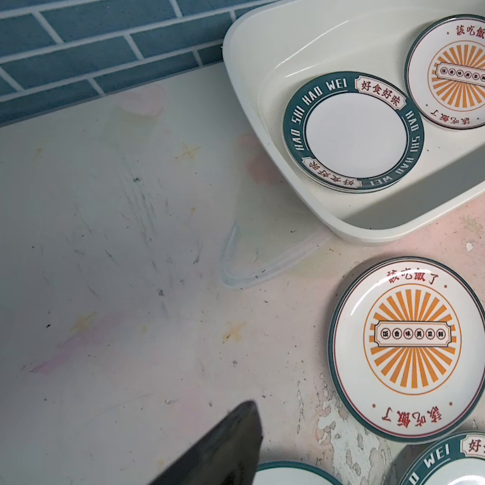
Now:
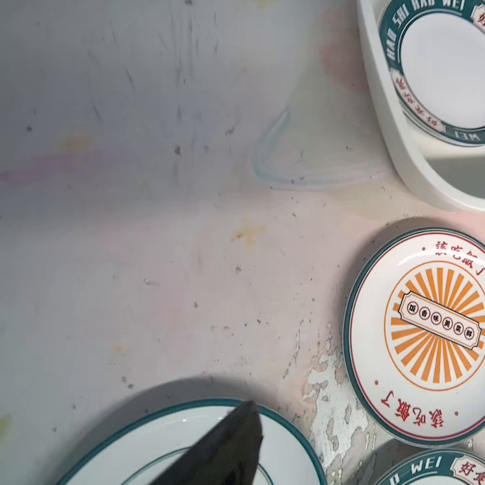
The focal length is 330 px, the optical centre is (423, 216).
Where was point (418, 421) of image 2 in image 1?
[419, 423]
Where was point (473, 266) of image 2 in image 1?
[425, 278]
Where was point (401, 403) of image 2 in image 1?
[400, 414]
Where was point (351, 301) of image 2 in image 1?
[330, 350]
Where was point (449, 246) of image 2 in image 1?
[399, 271]
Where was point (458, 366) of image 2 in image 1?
[440, 364]
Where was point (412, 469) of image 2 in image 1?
[427, 464]
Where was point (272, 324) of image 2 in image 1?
[274, 394]
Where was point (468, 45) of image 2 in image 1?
[360, 110]
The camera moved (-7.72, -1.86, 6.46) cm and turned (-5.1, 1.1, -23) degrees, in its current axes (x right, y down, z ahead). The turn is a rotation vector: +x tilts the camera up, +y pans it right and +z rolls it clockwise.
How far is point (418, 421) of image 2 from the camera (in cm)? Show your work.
In image 1: (419, 423)
Lens distortion: small, but non-square pixels can throw off triangulation
Depth by eye ≈ 29.2 cm
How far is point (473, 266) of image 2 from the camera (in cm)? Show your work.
In image 1: (425, 278)
Lens distortion: small
Corrected for the turn = (425, 278) rotated by (5.1, -1.1, 23) degrees = (401, 243)
Disparity in x = 401 - 473 = -72 px
Pixels from centre = 401 - 423 = -22 px
Depth = (focal length * move right - pixels from centre * move ahead) / disparity = (330 * (-7.72) - (-22) * 6.46) / (-72) = (-2547.6 - (-142.12)) / (-72) = -2405.48 / (-72) = 33.4 cm
